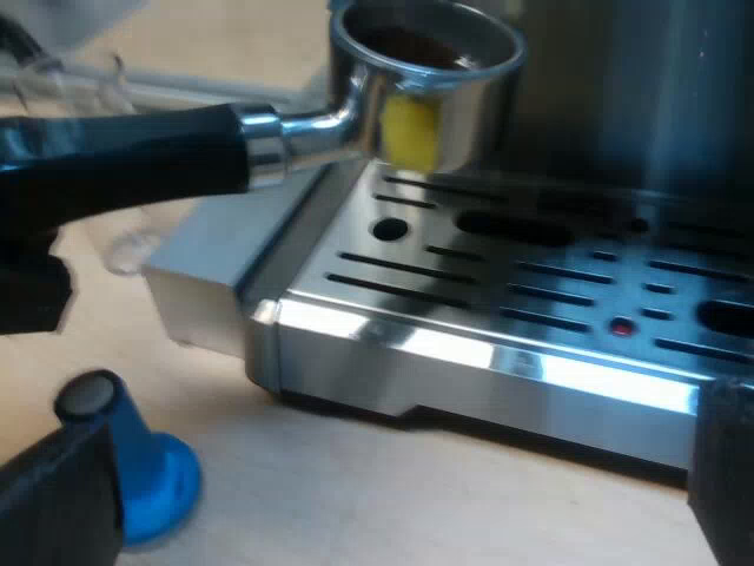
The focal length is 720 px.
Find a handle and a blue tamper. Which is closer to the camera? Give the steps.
Handle: pixel (68, 170), depth ≈ 18.8 cm
Blue tamper: pixel (158, 468), depth ≈ 29.1 cm
Depths: 18.8 < 29.1
Closer: handle
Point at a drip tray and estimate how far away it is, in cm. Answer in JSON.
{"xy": [597, 303], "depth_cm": 30.2}
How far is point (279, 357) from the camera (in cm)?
31.9
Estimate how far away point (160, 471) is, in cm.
29.2
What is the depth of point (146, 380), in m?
0.36
